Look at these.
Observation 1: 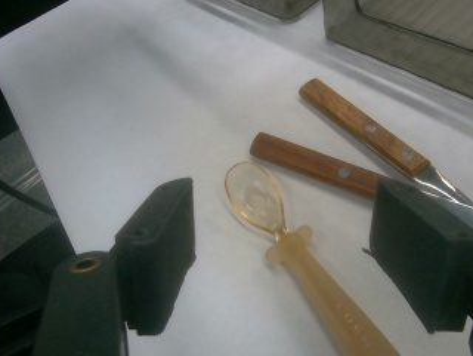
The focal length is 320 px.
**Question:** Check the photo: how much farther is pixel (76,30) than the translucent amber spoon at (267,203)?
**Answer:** 7.3 in.

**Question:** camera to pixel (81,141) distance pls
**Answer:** 10.5 in.

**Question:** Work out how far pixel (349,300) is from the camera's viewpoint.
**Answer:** 5.5 in.

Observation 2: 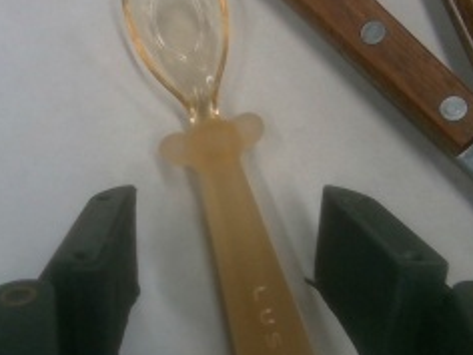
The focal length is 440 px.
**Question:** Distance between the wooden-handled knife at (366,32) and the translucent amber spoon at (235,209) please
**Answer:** 2.2 in.

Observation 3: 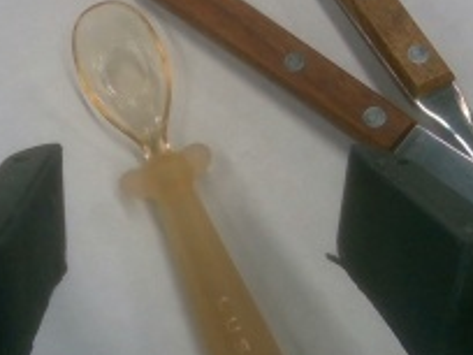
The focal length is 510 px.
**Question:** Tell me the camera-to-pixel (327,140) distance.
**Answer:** 6.2 in.

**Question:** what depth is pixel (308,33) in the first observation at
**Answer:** 10.4 in.

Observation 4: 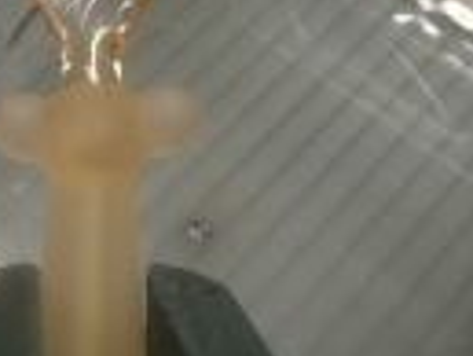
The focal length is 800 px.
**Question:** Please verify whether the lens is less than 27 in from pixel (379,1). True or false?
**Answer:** True.

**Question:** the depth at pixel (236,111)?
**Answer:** 10.4 in.

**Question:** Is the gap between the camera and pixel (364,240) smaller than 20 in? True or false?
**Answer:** True.

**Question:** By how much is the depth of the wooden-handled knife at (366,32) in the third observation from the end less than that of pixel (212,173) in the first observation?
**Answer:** 3.8 in.

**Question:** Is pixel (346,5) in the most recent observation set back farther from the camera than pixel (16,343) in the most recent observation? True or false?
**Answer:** True.

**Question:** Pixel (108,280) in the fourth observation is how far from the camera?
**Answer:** 3.2 in.

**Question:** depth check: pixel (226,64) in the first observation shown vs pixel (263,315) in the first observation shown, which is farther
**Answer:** Pixel (226,64) in the first observation shown.

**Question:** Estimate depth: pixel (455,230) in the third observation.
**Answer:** 2.9 in.

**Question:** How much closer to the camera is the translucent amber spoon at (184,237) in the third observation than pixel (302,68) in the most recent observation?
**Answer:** 5.6 in.

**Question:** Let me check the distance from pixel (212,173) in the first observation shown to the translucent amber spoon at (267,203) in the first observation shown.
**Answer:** 1.8 in.

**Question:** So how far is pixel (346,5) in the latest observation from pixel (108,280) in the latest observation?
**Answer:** 9.0 in.

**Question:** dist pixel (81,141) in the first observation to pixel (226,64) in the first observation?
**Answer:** 5.3 in.

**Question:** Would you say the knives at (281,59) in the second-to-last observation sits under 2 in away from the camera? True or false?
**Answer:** False.

